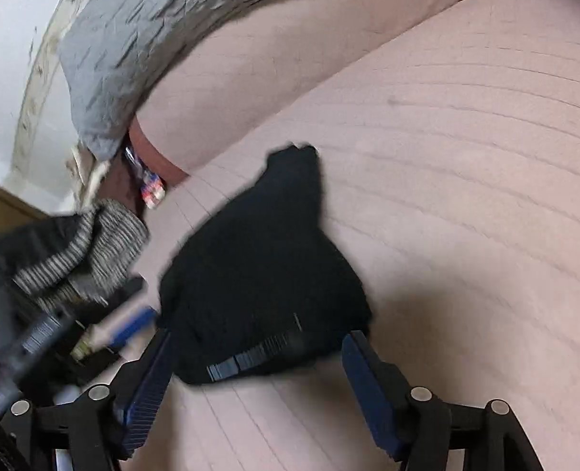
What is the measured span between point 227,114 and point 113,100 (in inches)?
9.65

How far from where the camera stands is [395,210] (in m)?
0.21

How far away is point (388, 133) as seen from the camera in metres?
0.26

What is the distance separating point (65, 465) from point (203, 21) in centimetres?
57.1

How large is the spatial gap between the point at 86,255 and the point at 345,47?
26.88 inches

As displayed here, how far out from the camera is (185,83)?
450mm

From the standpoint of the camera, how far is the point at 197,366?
20.5 cm

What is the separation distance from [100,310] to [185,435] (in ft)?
0.54

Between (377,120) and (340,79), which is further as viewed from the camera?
(340,79)

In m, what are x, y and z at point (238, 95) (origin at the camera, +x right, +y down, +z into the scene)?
(-0.080, -0.238, 0.450)

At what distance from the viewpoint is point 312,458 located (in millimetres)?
155

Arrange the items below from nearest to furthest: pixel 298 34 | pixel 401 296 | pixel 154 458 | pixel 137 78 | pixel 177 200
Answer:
pixel 401 296
pixel 154 458
pixel 298 34
pixel 137 78
pixel 177 200

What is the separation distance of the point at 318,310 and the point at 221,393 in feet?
0.48

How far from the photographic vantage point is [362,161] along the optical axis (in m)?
0.26

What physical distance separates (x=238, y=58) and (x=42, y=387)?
0.49 m

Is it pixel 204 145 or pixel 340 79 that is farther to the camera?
pixel 204 145

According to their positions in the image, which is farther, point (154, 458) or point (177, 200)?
point (177, 200)

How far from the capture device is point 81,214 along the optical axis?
57.4 cm

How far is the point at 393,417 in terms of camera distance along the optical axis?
0.07 m

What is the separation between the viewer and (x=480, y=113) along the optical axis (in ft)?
0.63

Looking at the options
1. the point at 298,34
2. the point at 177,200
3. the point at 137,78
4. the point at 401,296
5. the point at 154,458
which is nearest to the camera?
the point at 401,296

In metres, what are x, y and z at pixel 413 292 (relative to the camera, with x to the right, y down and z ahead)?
(0.081, 0.035, 0.176)

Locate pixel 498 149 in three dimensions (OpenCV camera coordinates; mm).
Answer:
(156, -66, 170)
